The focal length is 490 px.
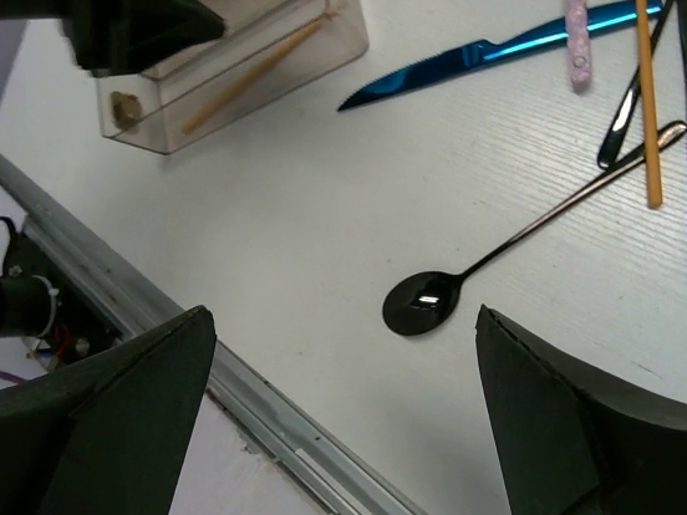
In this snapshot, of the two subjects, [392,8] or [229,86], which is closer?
[392,8]

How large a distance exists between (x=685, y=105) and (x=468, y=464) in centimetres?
25.0

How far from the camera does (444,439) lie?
1.044ft

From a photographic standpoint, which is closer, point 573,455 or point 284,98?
point 573,455

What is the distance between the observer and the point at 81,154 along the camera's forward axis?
1.786ft

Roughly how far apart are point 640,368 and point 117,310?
1.496 ft

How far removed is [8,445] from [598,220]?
296 mm

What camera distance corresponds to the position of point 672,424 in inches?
2.41

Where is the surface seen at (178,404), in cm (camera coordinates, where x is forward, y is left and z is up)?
(12.2, 4.1, -3.7)

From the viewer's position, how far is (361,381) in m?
0.35

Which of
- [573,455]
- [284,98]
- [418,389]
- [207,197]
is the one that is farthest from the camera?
[207,197]

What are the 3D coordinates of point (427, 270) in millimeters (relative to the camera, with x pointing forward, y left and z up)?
(333, -58, -9)

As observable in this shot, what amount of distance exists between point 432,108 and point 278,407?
256 millimetres

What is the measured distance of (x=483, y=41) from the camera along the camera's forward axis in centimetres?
32.2

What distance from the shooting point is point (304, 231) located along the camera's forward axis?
1.272 ft

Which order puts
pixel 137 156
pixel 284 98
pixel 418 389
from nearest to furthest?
pixel 418 389, pixel 284 98, pixel 137 156

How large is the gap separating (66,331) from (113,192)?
6.08 inches

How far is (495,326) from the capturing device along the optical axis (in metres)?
0.13

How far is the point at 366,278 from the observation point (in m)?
0.36

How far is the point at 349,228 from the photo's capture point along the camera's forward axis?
367mm

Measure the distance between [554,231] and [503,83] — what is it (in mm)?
104

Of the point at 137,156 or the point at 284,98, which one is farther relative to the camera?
the point at 137,156

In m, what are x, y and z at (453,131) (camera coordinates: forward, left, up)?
(0.332, -0.076, 0.086)
